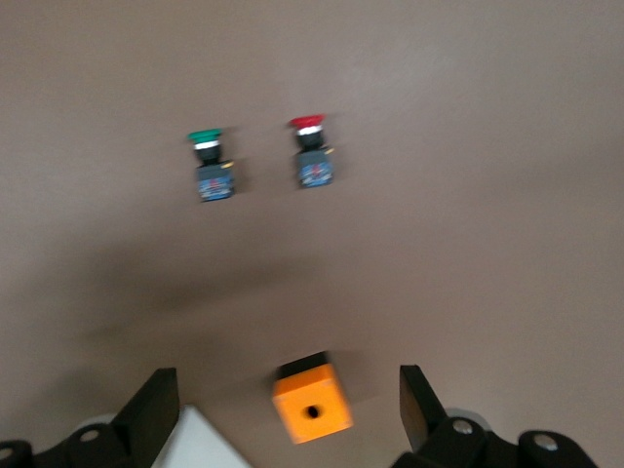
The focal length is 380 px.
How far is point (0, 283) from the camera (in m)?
0.488
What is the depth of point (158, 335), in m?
0.512
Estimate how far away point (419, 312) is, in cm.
50.9
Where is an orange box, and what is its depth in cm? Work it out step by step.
Pixel: (308, 399)
Edges: (295, 361), (322, 436)
Span in the image = √((322 − 295)² + (436 − 361)²) = 80 px
Actual span ≈ 10.0 cm
Depth = focal length × actual span / span in the image = 380 × 10.0 / 80 = 47.5 cm
